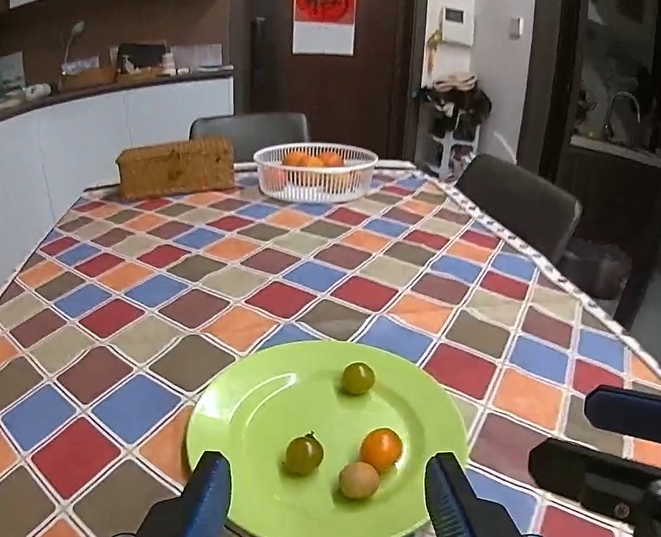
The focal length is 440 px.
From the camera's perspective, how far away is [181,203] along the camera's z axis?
86.9cm

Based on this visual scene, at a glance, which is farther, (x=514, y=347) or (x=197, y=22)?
(x=197, y=22)

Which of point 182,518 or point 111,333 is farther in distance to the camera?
point 111,333

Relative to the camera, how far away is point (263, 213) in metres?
0.808

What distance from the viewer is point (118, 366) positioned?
1.349 feet

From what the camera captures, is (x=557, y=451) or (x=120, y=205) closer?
(x=557, y=451)

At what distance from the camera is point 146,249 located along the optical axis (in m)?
0.663

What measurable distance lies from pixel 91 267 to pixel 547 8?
1.984 m

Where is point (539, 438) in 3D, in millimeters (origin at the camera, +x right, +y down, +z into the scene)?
(190, 146, 344)

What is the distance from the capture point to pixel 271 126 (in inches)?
51.47

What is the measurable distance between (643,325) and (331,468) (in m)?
1.548

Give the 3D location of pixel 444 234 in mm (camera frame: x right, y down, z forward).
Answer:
(198, -63, 759)

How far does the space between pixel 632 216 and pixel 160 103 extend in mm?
2552

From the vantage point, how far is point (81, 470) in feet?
0.951

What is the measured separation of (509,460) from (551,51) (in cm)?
192.7

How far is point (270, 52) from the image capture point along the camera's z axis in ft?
7.165

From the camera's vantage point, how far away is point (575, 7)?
151.6 centimetres
